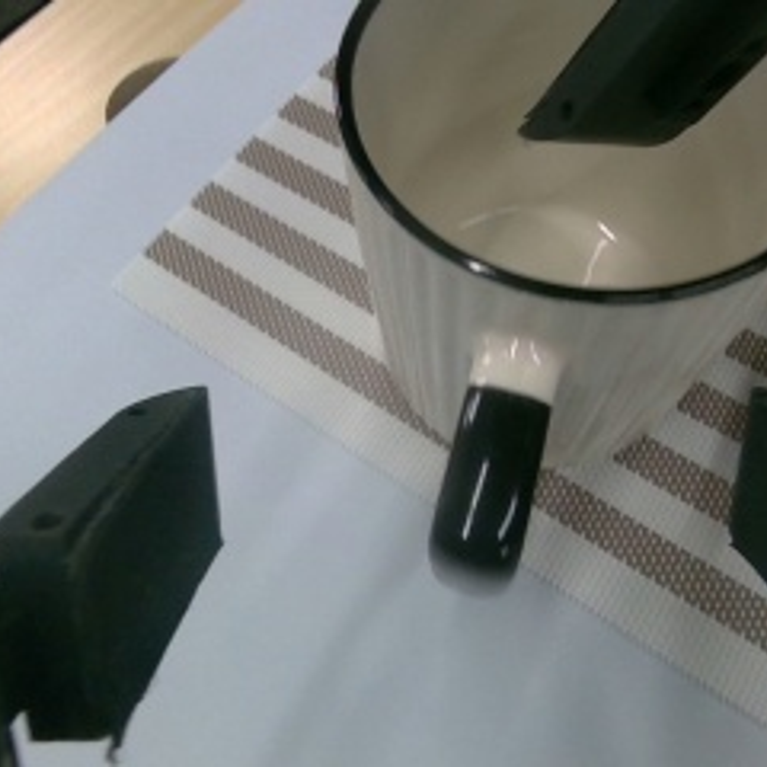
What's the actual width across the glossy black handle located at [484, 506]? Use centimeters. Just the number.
1.3

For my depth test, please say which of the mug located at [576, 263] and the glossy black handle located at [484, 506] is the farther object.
mug

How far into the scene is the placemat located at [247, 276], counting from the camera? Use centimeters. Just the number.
21.6

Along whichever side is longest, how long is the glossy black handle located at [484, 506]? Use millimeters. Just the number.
27

